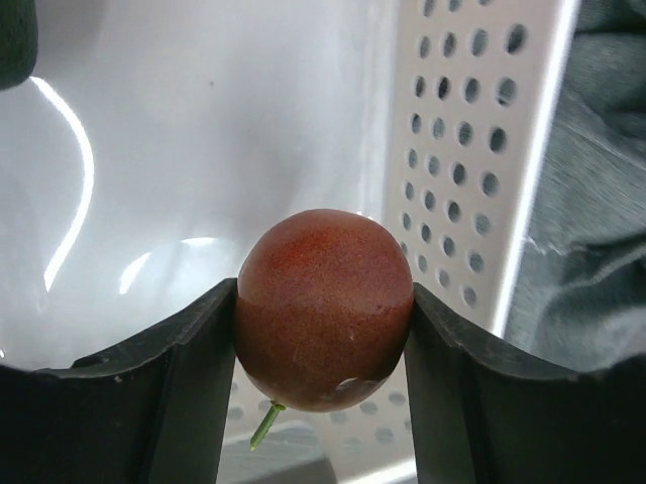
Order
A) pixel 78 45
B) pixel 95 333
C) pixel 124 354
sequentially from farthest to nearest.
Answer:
pixel 95 333
pixel 78 45
pixel 124 354

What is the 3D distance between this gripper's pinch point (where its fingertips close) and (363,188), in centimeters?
6.7

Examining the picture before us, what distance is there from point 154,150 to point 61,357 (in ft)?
0.343

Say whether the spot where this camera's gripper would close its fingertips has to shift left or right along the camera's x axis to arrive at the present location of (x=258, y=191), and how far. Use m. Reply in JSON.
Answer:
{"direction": "left", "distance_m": 0.027}

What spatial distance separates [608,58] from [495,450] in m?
0.202

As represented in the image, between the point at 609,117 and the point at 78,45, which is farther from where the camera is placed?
the point at 609,117

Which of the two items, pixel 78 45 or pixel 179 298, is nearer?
pixel 78 45

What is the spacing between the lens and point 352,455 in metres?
0.161

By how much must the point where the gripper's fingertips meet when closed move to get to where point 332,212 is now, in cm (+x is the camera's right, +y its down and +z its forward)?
(0.5, -2.7, -2.2)

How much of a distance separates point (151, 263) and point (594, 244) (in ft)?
0.760

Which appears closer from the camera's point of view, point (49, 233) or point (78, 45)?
point (78, 45)

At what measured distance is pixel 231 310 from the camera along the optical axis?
131 millimetres

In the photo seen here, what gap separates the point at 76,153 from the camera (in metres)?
0.149

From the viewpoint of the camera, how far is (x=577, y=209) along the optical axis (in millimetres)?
205

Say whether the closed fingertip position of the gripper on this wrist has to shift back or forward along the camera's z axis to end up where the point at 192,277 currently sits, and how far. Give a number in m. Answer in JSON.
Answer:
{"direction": "forward", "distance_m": 0.034}

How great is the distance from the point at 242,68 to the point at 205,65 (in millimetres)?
14

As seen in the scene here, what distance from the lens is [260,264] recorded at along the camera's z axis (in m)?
0.117

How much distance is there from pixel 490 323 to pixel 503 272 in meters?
0.021

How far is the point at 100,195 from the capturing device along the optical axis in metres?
0.157

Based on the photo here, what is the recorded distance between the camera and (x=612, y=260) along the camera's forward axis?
21.5 cm

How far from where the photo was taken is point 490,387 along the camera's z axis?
6.7cm

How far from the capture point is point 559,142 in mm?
183

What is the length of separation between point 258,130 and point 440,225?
8.5cm

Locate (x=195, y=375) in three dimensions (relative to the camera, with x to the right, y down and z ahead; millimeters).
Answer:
(-32, 33, 97)

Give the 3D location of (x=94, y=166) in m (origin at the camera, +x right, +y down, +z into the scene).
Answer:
(-0.089, -0.030, 0.153)

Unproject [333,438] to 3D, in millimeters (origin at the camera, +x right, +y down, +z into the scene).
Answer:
(4, 83, 168)

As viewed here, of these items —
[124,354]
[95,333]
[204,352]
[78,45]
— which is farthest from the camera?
[95,333]
